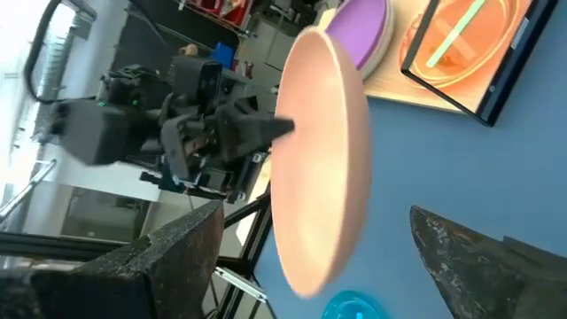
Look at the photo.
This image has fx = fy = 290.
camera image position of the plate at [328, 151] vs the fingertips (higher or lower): Higher.
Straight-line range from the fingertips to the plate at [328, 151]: 0.146 m.
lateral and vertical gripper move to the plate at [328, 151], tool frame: Right 0.027 m, down 0.025 m.
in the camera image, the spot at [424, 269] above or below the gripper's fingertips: Below.
